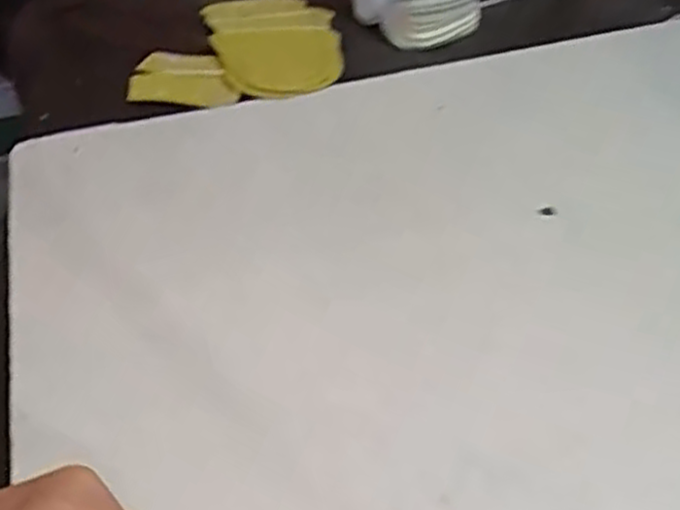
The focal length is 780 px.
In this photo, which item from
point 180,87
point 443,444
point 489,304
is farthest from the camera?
point 180,87

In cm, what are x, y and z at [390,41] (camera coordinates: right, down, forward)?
(4.3, -18.2, 66.1)

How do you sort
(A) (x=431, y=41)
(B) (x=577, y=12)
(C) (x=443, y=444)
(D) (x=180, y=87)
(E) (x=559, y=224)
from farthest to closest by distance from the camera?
(B) (x=577, y=12) → (A) (x=431, y=41) → (D) (x=180, y=87) → (E) (x=559, y=224) → (C) (x=443, y=444)

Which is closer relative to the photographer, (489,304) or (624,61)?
(489,304)

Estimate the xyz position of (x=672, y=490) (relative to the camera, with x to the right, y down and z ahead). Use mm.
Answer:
(135, 95, 317)

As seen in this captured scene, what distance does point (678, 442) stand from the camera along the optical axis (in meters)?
0.34

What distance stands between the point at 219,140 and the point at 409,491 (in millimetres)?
298

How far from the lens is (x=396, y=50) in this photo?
2.146 ft

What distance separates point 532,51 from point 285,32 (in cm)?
20.8

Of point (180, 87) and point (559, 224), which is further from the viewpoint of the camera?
point (180, 87)

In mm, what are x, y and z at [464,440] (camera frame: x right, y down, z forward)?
(54, 80, 339)

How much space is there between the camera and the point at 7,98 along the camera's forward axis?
2115mm

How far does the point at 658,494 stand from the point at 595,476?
2.5 cm

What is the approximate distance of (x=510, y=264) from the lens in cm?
44.2

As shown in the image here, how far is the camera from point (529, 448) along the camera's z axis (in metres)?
0.33

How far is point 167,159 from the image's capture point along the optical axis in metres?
0.52

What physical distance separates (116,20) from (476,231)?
0.43 m

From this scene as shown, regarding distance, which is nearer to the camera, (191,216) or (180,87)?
(191,216)

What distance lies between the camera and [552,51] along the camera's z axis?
64.8 cm

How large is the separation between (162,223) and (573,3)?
0.53 metres

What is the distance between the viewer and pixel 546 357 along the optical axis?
371mm

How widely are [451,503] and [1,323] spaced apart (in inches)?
9.79

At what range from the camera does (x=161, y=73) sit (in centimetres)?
61.1
